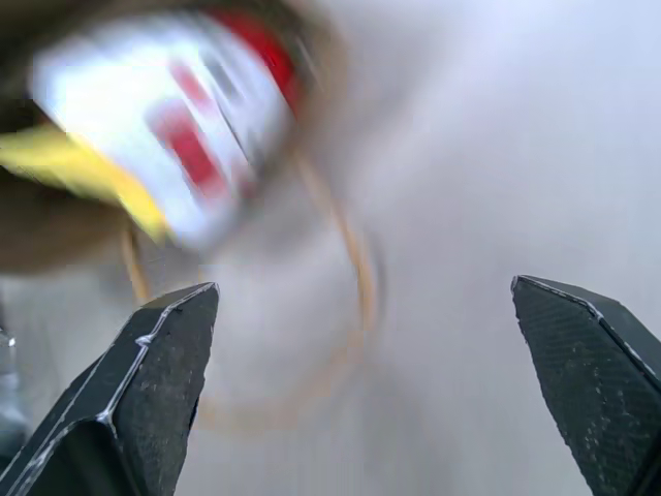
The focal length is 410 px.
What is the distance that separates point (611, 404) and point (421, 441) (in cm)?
6.5

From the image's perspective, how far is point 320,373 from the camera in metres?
0.144

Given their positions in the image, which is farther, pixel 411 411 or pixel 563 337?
pixel 411 411

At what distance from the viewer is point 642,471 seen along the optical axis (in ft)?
0.200

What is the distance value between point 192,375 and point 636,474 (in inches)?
3.07

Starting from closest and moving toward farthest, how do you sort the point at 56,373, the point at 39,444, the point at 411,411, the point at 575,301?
the point at 39,444
the point at 575,301
the point at 411,411
the point at 56,373

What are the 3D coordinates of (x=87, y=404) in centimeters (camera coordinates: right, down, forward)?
(-3.4, 2.2, 5.7)

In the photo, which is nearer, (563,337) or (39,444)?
(39,444)

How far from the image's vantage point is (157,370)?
0.067m

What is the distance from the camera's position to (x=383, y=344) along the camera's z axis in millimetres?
140

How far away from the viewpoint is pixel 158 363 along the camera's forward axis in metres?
0.068

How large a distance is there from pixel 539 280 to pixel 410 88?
12.0 cm

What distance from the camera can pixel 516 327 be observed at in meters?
0.122

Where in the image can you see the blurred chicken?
(164, 125)

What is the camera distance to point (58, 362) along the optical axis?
19.4 centimetres

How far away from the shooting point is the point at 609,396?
0.221ft

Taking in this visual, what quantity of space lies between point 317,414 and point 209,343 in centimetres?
6.1

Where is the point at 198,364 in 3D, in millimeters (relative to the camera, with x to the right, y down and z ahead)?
(-27, 25, 86)
